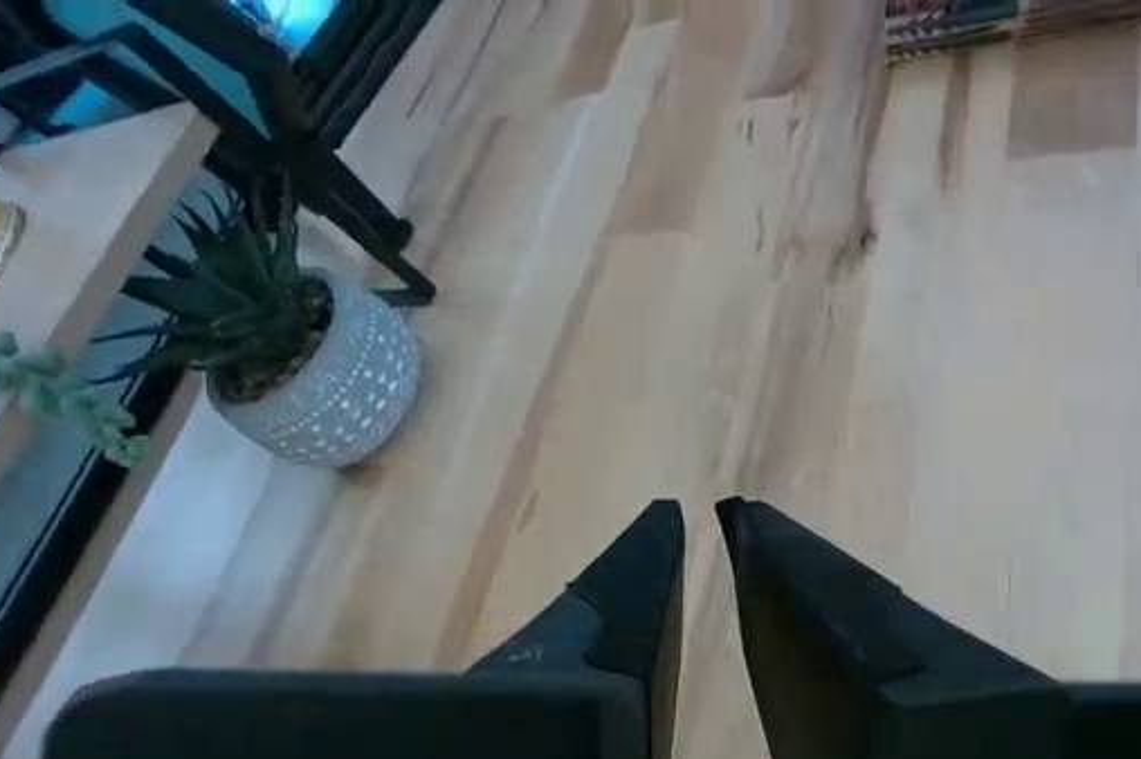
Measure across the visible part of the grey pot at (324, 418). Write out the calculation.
Actual size ≈ 9.1 cm
Edge pixels: (265, 446), (392, 309)
Size in the image = sqrt((392 - 265)^2 + (446 - 309)^2) = 187 px
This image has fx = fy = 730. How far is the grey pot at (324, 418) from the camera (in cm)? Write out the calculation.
Depth = focal length * actual size / size in the image = 730 * 9.1 / 187 = 35.5 cm
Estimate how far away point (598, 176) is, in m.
0.430
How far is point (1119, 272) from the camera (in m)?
0.277
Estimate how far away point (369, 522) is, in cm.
36.7
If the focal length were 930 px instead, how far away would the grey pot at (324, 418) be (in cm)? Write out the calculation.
Depth = focal length * actual size / size in the image = 930 * 9.1 / 187 = 45.3 cm
